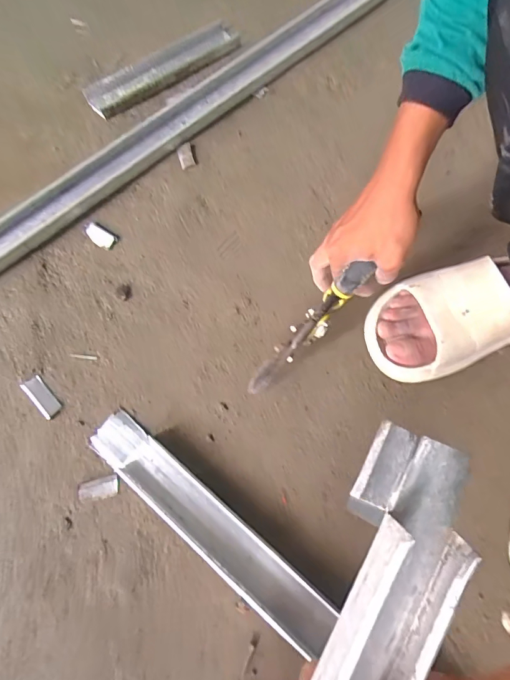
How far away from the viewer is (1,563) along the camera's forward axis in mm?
400

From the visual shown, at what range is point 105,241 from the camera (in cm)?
52.3

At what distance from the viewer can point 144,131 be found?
0.568 metres

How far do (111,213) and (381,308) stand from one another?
1.188 ft

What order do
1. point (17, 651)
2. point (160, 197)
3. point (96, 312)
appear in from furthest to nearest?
point (160, 197) > point (96, 312) > point (17, 651)

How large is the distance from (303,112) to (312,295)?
0.308 meters

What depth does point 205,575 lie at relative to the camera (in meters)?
0.408

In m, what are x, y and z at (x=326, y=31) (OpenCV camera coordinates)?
(0.109, -0.470, 0.633)

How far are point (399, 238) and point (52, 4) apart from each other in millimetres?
986

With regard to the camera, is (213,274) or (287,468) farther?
(213,274)

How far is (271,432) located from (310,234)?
9.86 inches

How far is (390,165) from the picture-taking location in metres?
0.357

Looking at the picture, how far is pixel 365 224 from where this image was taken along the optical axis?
375mm

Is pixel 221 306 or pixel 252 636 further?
pixel 221 306

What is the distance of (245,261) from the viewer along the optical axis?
0.523 meters

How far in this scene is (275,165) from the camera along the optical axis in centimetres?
57.5

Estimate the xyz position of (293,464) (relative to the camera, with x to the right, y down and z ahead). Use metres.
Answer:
(0.041, 0.132, 0.442)

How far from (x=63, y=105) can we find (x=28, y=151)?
9.6 cm

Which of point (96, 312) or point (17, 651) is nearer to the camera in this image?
point (17, 651)

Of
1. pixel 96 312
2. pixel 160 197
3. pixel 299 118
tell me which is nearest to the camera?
pixel 96 312

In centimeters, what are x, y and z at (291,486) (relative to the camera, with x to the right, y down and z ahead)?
(3.8, 15.2, 43.3)

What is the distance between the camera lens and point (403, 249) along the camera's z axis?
37.2 cm

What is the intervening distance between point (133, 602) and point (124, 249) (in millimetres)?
389
